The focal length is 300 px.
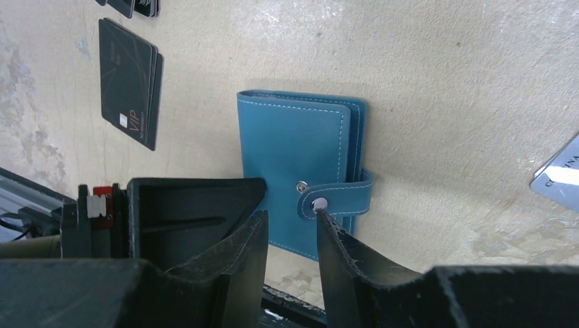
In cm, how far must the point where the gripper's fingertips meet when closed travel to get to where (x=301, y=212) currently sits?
1.4

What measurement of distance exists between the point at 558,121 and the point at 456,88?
0.044 m

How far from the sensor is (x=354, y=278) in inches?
2.53

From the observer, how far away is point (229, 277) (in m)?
0.064

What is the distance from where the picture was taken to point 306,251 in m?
0.199

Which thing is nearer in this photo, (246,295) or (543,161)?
(246,295)

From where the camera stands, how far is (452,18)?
13.2cm

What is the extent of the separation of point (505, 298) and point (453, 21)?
138mm

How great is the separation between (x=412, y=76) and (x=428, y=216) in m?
0.080

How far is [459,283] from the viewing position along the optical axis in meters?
0.032

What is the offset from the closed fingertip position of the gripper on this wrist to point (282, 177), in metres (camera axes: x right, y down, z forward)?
(-0.006, -0.021, 0.036)

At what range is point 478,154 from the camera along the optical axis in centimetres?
14.8

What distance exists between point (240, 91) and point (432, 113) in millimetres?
117

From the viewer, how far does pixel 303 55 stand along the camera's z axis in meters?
0.167

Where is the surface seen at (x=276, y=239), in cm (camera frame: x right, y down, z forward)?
(-1.3, 4.9, 20.6)

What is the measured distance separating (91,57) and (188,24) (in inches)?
4.44

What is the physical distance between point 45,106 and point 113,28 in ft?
0.511

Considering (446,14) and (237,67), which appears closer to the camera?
(446,14)

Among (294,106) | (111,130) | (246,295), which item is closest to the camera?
(246,295)

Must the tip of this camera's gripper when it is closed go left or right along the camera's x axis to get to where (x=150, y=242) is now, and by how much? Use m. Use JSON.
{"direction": "left", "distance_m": 0.068}

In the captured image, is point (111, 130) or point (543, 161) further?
point (111, 130)

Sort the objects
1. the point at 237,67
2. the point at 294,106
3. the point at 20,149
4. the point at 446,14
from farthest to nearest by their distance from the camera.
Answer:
the point at 20,149 → the point at 237,67 → the point at 294,106 → the point at 446,14

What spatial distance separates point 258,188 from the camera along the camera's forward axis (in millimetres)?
187

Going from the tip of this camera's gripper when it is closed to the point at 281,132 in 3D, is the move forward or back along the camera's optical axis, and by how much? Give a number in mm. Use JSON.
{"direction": "forward", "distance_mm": 25}

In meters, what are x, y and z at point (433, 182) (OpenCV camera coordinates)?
(0.077, 0.008, 0.164)

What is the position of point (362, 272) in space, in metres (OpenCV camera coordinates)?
(0.017, 0.026, 0.073)

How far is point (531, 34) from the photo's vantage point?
0.122 meters
